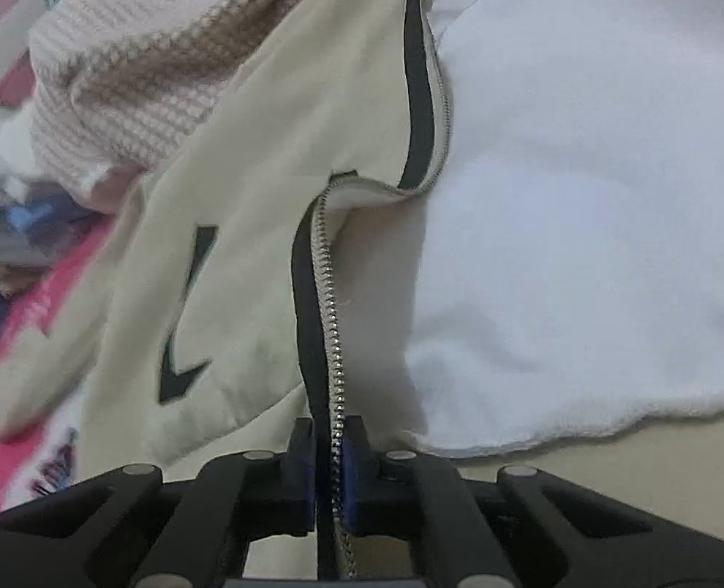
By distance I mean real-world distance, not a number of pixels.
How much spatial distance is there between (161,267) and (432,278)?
0.643 feet

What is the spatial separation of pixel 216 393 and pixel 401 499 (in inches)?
6.42

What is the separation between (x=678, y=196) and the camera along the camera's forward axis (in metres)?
0.159

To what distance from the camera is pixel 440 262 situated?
0.679ft

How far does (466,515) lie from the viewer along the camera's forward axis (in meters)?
0.075

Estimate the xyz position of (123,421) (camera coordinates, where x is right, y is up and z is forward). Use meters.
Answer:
(-0.132, -0.071, 0.279)

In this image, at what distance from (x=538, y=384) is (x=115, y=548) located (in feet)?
0.412

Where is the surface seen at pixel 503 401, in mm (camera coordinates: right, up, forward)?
(43, -32, 159)

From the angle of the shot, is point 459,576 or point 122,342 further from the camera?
point 122,342

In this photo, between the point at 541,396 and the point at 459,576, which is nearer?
the point at 459,576

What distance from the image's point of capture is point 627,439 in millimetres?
132

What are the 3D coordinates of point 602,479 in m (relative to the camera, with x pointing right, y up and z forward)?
(0.065, -0.049, 0.130)

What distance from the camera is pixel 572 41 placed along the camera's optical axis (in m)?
0.227

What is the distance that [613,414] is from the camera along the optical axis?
0.447ft

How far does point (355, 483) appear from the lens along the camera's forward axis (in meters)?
0.089

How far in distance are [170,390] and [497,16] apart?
0.271 m

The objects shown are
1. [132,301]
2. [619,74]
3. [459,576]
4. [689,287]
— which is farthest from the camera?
[132,301]

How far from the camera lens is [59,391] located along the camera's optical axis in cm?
39.3

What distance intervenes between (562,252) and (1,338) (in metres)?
0.751

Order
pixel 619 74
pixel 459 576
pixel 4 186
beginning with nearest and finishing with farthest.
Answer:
pixel 459 576 < pixel 619 74 < pixel 4 186

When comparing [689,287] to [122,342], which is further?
[122,342]

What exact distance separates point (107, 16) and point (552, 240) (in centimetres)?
48.8

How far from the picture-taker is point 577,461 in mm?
138
